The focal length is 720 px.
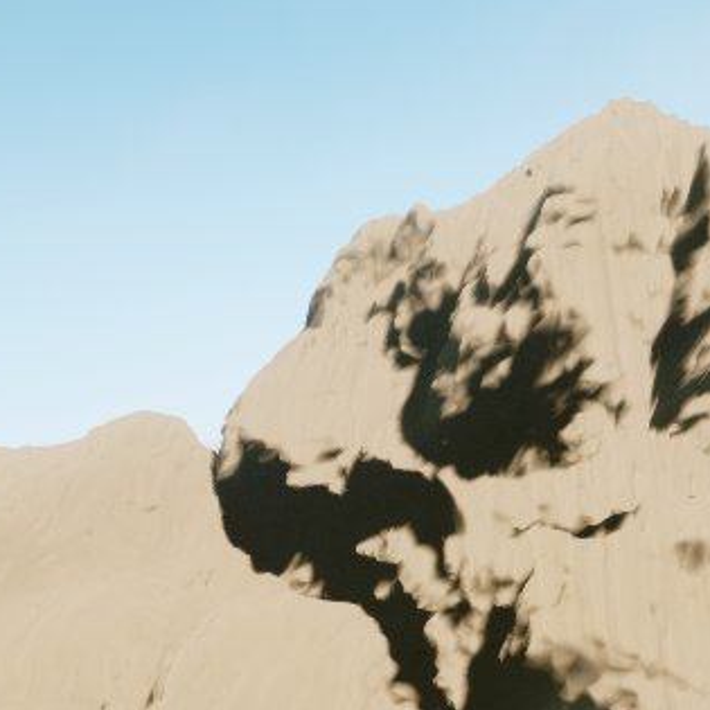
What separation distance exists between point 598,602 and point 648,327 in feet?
53.6

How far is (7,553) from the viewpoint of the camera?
160 feet

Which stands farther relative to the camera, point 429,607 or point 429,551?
point 429,551

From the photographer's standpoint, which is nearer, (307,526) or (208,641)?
(208,641)

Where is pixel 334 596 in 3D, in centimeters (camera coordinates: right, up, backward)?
(-146, -1789, -5102)

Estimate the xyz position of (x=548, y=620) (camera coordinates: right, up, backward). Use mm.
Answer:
(10070, -13860, -35555)

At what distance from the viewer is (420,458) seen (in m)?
46.0

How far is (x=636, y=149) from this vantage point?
42896 millimetres

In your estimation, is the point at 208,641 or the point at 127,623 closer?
the point at 208,641

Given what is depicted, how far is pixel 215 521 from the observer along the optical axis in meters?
57.5

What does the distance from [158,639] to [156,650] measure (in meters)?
0.83

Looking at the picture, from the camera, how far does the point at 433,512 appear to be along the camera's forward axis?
149ft

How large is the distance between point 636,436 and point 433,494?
42.2 feet

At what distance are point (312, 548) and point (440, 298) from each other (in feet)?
69.2

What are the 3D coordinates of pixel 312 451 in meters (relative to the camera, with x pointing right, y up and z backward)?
(-3.15, -7.49, -53.36)

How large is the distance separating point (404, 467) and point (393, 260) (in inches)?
812

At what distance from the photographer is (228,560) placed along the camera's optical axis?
5623 centimetres

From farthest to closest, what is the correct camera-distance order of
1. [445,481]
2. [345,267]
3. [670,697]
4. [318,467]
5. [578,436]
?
[345,267]
[318,467]
[445,481]
[578,436]
[670,697]

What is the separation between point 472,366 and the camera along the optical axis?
43.6 metres

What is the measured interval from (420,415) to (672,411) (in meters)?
17.6

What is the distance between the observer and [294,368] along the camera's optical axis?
196 feet

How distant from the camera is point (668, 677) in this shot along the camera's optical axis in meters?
35.0

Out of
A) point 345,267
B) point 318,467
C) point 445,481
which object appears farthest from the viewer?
point 345,267
